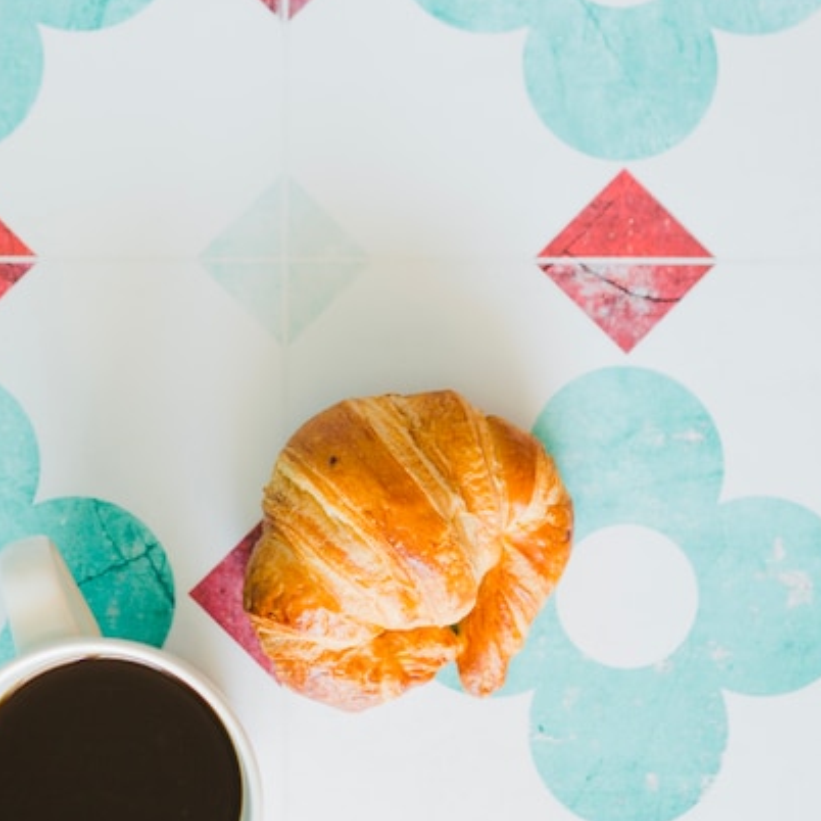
* **the spot at (468, 58) depth (from camera):** 62 centimetres
* **the black coffee range from camera:** 54 centimetres
* **the croissant range from camera:** 55 centimetres
* **estimated depth of the spot at (125, 1):** 62 centimetres
